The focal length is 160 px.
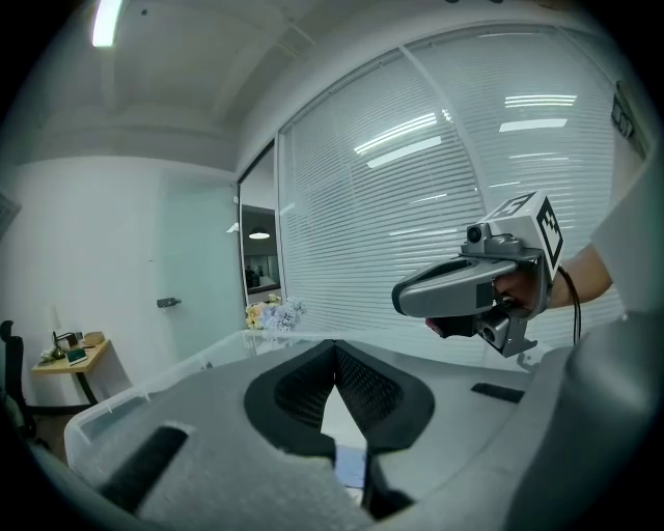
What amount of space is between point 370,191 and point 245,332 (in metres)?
0.698

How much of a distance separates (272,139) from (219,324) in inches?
74.79

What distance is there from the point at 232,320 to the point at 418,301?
191.8 cm

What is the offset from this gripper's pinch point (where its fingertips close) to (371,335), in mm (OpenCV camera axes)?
(77, 102, 209)

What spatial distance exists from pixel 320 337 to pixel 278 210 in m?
0.976

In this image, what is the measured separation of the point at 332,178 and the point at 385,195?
1.053 ft

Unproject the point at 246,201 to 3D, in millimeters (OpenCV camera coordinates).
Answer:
(-1049, -765, 1685)

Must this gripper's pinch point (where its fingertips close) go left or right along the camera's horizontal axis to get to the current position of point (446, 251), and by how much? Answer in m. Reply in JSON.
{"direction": "right", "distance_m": 0.386}

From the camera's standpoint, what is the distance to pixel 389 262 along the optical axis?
0.609 m

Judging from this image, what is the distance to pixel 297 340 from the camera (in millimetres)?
343

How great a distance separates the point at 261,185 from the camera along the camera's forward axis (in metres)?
1.561

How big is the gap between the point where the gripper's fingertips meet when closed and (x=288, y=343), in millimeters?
296

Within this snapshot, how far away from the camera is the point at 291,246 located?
3.256 ft

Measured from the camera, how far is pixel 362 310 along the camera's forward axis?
692mm

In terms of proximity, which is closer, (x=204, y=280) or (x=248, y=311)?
(x=248, y=311)

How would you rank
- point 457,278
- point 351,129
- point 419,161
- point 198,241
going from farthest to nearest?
point 198,241 → point 351,129 → point 419,161 → point 457,278

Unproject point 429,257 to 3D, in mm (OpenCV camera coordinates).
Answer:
(346, -25, 513)

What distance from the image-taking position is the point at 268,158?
130.7 cm

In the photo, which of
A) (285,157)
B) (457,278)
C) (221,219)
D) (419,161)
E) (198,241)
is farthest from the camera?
(221,219)

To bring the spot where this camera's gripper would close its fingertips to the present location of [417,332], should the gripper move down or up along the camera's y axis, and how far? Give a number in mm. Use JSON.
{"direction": "down", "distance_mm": 96}

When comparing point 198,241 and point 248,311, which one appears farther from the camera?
point 198,241

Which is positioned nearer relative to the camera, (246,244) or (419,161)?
(419,161)

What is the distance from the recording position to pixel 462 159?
1.303ft

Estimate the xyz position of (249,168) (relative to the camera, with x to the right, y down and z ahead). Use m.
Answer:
(-0.930, -1.076, 1.467)

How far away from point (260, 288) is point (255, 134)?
1.751m

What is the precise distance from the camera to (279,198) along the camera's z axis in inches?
41.33

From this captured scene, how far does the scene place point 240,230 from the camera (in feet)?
5.418
